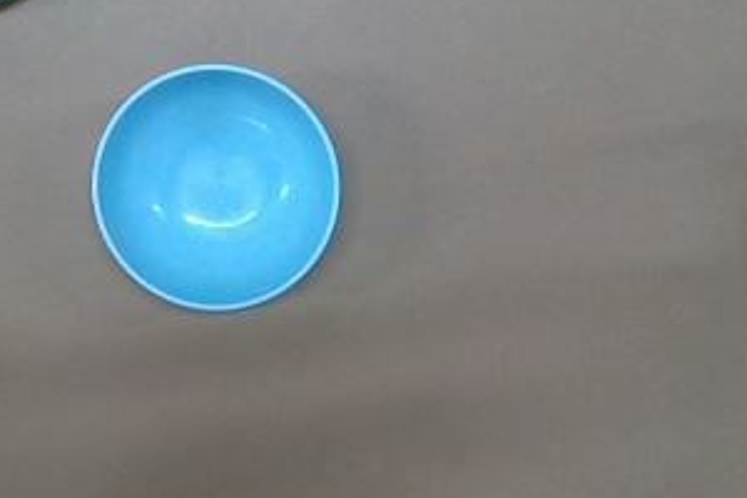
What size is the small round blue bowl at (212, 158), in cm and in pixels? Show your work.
Actual size: about 13.6 cm
Edges: (93, 187), (339, 187)
Size in the image = 339 - 93 = 246 px
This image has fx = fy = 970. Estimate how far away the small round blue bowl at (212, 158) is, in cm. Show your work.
Distance from the camera = focal length * actual size / size in the image = 970 * 13.6 / 246 = 53.6 cm
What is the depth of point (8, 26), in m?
0.563
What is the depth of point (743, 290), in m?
0.598
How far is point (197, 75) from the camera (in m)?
0.525
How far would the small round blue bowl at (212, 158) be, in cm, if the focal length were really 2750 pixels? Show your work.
Distance from the camera = focal length * actual size / size in the image = 2750 * 13.6 / 246 = 152.0 cm
